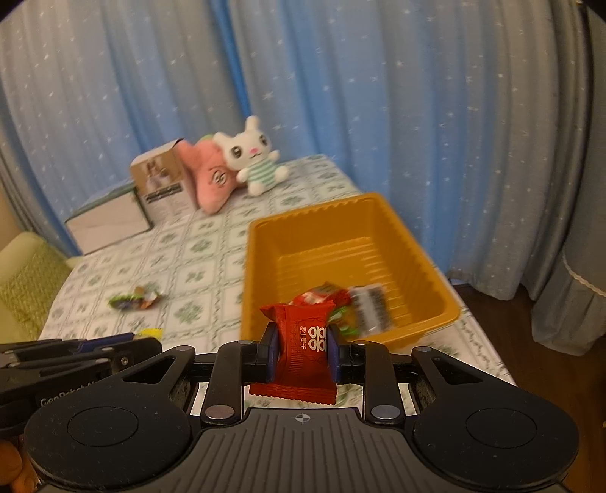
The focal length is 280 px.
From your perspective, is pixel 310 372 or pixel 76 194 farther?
pixel 76 194

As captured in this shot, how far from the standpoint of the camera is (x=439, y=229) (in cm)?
103.4

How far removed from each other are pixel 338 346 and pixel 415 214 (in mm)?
965

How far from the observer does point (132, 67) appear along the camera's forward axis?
682mm

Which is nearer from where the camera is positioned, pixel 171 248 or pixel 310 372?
pixel 310 372

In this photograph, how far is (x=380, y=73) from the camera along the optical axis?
2.274 feet

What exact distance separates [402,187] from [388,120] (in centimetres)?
24.1

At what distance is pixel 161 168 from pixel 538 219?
1.283 meters

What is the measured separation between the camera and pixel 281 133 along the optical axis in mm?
796

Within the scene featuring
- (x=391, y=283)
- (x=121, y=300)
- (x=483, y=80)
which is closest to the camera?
(x=391, y=283)

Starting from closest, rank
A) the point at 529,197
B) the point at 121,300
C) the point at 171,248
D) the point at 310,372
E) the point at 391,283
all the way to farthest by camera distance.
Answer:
the point at 310,372
the point at 391,283
the point at 121,300
the point at 171,248
the point at 529,197

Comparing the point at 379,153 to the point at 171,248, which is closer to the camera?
the point at 171,248

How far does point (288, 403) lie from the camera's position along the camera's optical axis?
0.246 m

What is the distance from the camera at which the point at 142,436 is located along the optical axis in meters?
0.044

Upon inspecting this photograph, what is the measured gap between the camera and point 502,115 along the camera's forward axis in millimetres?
695

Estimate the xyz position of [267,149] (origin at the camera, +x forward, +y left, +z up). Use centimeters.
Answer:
(64.9, 8.3, 27.5)

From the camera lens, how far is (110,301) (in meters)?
0.422

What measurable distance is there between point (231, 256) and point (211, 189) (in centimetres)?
23.9

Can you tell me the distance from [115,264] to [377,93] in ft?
2.870

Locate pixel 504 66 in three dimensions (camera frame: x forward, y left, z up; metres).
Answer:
(0.575, -0.665, 0.643)

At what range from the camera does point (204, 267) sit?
1.622ft

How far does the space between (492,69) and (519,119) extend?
0.192 metres

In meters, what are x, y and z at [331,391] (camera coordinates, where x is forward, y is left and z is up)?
(0.125, -0.014, -0.061)
